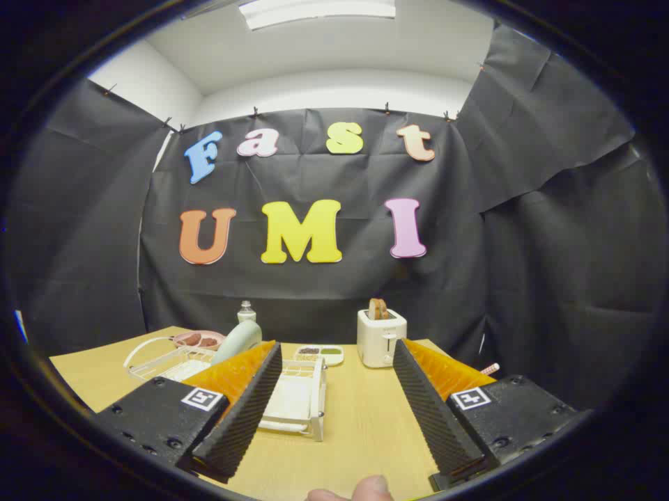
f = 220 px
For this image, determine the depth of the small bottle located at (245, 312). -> Roughly 65.5 cm.
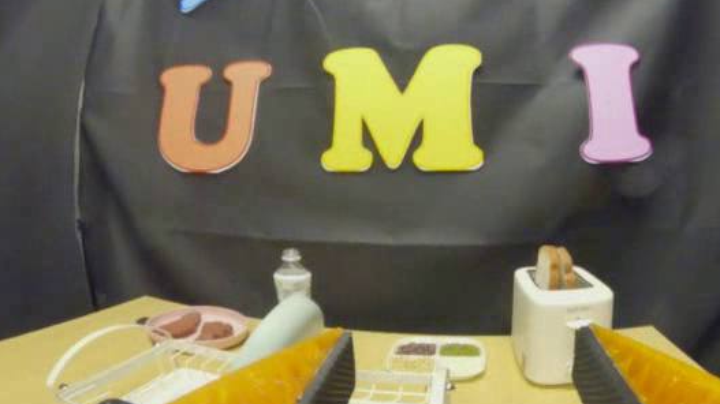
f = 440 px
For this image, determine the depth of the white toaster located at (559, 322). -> Roughly 52.7 cm.
